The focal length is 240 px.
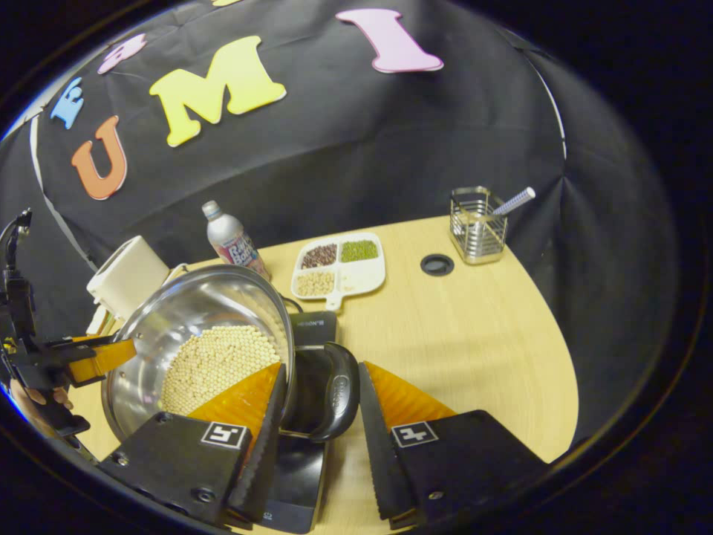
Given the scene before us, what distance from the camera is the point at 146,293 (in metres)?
0.45

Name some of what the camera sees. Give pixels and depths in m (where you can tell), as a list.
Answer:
- black glossy induction cooktop [304, 460]
- black round grommet [437, 264]: 0.375 m

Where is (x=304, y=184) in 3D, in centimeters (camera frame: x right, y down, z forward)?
(-12.2, -23.6, 55.2)

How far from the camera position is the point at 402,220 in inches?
24.42

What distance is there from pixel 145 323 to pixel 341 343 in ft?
0.88

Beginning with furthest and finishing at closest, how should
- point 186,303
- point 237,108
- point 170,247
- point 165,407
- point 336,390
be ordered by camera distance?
point 170,247 → point 237,108 → point 186,303 → point 165,407 → point 336,390

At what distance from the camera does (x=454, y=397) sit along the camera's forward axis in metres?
0.20

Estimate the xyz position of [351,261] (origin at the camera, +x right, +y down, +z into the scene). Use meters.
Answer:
(-0.008, -0.012, 0.410)

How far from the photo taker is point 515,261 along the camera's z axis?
33.6cm

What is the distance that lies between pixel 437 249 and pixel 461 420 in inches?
14.45

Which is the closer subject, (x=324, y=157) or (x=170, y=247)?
(x=324, y=157)

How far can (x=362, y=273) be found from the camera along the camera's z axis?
380 mm

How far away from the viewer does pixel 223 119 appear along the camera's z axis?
418 mm

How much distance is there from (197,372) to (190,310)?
3.71 inches

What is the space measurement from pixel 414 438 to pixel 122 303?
661 millimetres

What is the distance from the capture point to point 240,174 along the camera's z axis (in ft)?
1.71

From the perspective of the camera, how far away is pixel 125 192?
1.487 ft

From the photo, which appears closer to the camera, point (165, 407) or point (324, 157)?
point (165, 407)
